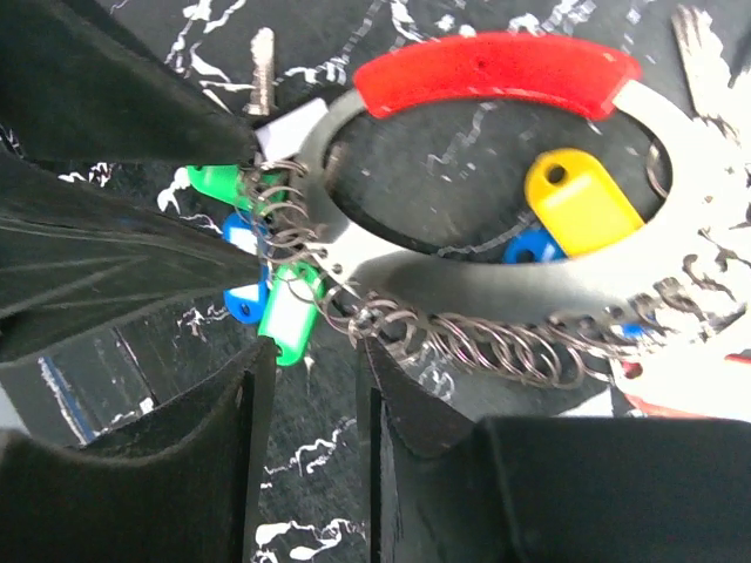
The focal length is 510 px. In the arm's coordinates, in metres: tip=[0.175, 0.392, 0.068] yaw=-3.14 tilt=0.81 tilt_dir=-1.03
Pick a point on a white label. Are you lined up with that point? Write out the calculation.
White label: pixel (281, 135)
Going straight down, the gripper lands at: (370, 314)
Gap right in the image ≈ -0.037 m
Gap up in the image ≈ 0.064 m
Image right, in the arm's axes = (cos(yaw), sin(yaw)) = (cos(-3.14), sin(-3.14)) = (-1.000, -0.002)
Image up, in the arm's axes = (-sin(yaw), cos(yaw)) = (0.002, -1.000)
Move = gap right * image right + gap up * image up = -0.037 * (-1.000, -0.002) + 0.064 * (0.002, -1.000) = (0.037, -0.064) m
Target = tip + move = (0.175, 0.392) + (0.037, -0.064) = (0.212, 0.328) m
Distance to move = sqrt(0.037^2 + (-0.064)^2) = 0.074 m
Lined up (within 0.02 m)? 0.074 >= 0.02, so no
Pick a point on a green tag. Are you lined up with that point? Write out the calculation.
Green tag: pixel (291, 316)
Going straight down, the gripper lands at: (370, 314)
Gap right in the image ≈ -0.037 m
Gap up in the image ≈ -0.006 m
Image right, in the arm's axes = (cos(yaw), sin(yaw)) = (cos(-3.14), sin(-3.14)) = (-1.000, -0.002)
Image up, in the arm's axes = (-sin(yaw), cos(yaw)) = (0.002, -1.000)
Move = gap right * image right + gap up * image up = -0.037 * (-1.000, -0.002) + (-0.006) * (0.002, -1.000) = (0.037, 0.006) m
Target = tip + move = (0.175, 0.392) + (0.037, 0.006) = (0.212, 0.398) m
Distance to move = sqrt(0.037^2 + 0.006^2) = 0.037 m
Lined up (within 0.02 m)? 0.037 >= 0.02, so no
